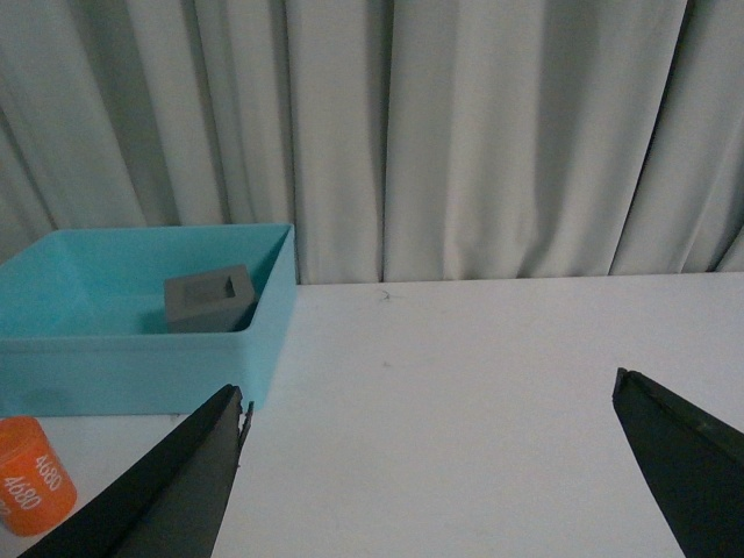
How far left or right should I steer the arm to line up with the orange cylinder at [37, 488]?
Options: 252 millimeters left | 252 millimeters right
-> 252 millimeters left
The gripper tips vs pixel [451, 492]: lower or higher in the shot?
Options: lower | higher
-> higher
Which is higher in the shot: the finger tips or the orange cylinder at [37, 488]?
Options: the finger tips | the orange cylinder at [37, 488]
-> the finger tips
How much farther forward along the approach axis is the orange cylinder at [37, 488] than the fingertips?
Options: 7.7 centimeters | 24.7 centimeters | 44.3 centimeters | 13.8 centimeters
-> 13.8 centimeters
